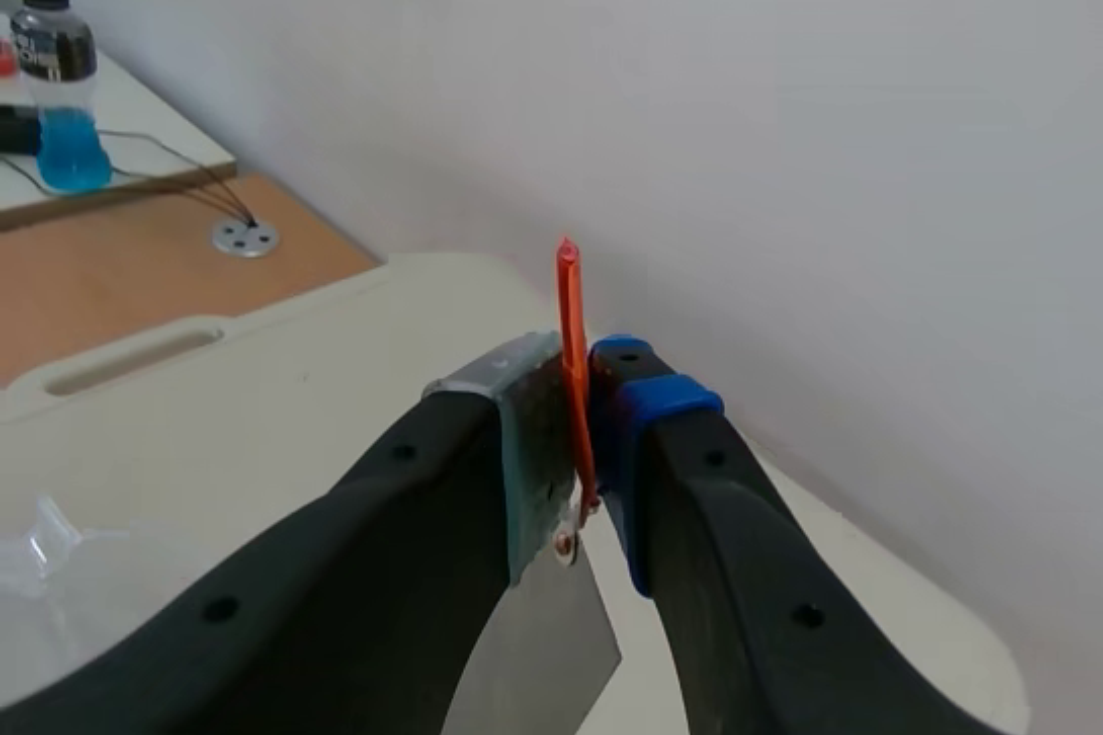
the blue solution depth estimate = 889 millimeters
